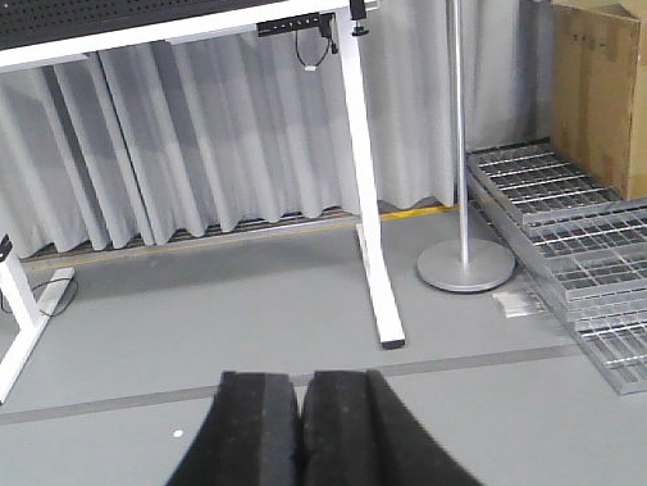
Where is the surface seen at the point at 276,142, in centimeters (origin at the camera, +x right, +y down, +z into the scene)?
(-16.3, -34.5, 218.2)

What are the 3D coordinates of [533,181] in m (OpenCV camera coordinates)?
(0.619, -0.181, 1.902)

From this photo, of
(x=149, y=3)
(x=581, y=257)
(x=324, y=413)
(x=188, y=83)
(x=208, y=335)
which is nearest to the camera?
(x=324, y=413)

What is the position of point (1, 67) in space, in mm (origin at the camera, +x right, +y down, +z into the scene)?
(-660, -361, 1292)

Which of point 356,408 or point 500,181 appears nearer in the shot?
point 356,408

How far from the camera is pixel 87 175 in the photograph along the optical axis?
2166mm

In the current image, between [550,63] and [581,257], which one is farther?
[550,63]

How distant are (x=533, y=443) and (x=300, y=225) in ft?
3.920

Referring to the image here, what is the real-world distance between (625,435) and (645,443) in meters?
0.035

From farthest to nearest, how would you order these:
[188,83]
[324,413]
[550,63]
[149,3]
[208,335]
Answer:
[550,63], [188,83], [208,335], [149,3], [324,413]

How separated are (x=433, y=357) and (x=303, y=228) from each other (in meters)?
0.851

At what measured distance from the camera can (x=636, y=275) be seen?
1563mm

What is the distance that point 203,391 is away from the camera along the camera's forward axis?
1559mm

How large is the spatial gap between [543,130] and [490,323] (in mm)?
1017

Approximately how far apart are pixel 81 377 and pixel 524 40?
175.4cm

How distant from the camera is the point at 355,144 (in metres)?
1.657

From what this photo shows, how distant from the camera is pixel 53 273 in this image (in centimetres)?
222.6

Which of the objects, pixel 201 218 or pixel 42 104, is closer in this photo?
pixel 42 104

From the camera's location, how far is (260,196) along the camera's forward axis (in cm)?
223.6

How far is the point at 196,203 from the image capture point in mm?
2242

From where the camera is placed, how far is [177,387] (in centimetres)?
158.3

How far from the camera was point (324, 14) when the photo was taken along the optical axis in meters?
1.296

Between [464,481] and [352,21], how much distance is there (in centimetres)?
128.9
